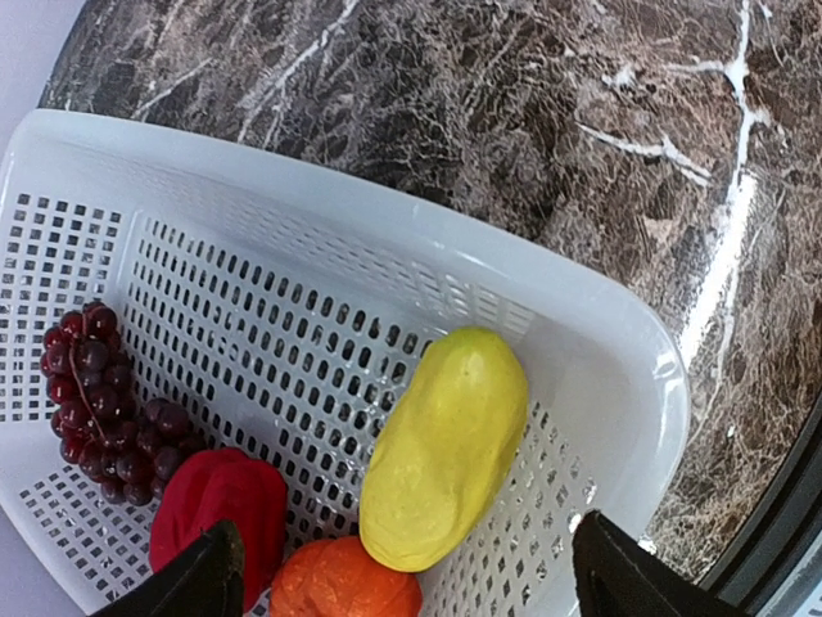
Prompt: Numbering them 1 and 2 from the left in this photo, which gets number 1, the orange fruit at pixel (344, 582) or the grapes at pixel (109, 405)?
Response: the grapes

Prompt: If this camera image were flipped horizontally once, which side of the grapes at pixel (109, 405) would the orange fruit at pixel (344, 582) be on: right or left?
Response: left

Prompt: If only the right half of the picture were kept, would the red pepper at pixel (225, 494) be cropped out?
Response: yes

